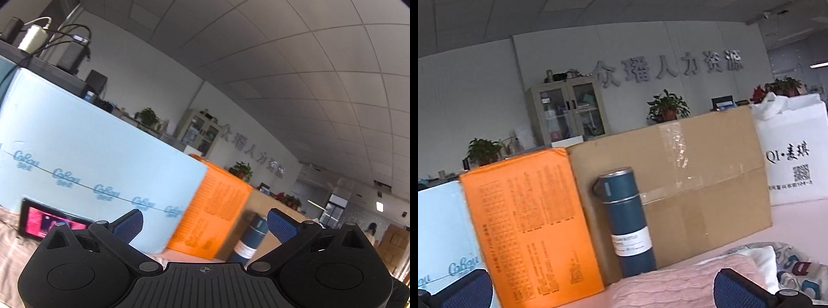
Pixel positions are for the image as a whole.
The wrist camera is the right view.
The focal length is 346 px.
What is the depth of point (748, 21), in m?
5.297
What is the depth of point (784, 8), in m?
4.629
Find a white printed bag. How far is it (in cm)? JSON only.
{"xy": [797, 155], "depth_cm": 74.3}
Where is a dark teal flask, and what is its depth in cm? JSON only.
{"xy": [627, 219], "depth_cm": 56.6}
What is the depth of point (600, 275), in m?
0.638
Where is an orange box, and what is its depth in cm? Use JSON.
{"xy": [529, 233], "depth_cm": 60.0}
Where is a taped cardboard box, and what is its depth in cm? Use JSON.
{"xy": [687, 187], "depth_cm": 66.7}
